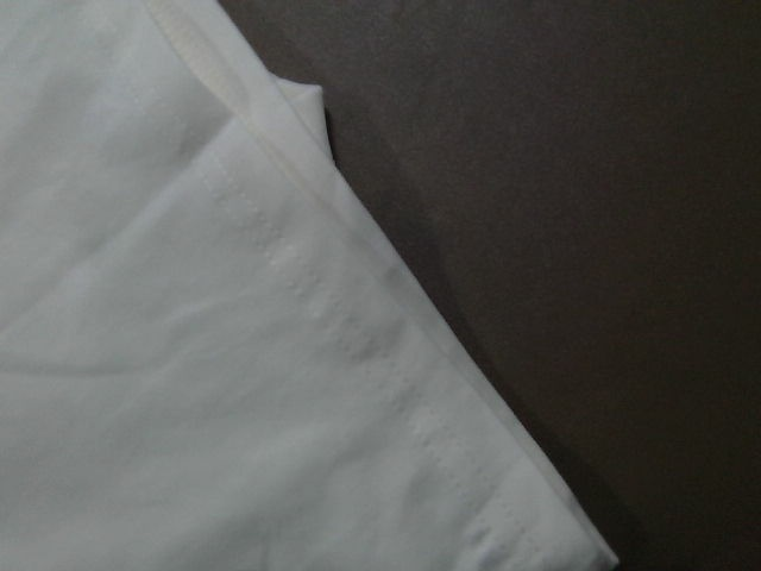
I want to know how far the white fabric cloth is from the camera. Its depth is about 163 millimeters.
